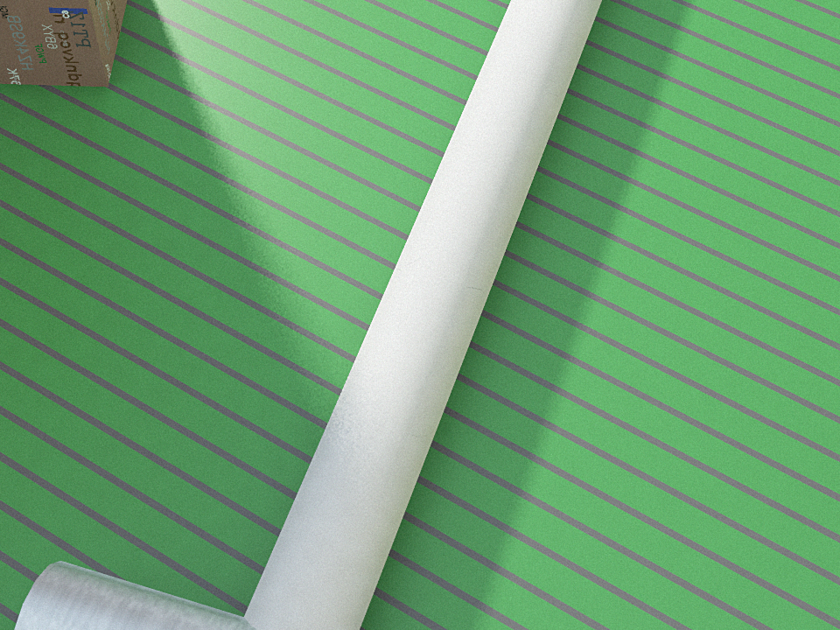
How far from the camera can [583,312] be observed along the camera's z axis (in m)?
0.42

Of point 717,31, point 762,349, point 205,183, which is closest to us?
point 762,349

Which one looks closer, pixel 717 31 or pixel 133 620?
pixel 133 620

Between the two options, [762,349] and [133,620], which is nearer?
[133,620]

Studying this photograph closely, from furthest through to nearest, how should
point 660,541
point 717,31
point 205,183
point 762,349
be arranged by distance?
point 717,31 → point 205,183 → point 762,349 → point 660,541

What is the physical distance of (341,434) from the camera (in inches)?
14.65

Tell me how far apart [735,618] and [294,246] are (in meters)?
0.15

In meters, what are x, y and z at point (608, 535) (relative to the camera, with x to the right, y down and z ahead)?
(0.045, 0.052, 0.383)

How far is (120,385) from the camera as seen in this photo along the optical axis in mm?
410

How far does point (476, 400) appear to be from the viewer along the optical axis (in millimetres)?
406

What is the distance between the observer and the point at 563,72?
0.45 meters

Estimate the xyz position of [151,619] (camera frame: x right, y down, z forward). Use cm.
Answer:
(-5.7, 6.4, 34.2)

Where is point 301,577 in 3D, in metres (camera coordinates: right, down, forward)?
(-0.026, 0.056, 0.349)

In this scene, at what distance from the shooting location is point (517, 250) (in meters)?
0.43

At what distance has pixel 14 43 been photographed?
1.503 feet

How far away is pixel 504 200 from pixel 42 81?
14.7 cm

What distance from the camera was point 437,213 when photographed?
41.1 centimetres

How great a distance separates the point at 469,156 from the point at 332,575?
4.91 inches

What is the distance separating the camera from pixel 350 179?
1.476 feet

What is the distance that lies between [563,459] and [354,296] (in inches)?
2.85

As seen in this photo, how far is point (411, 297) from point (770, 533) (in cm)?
10.2

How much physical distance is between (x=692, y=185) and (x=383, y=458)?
13.4 centimetres
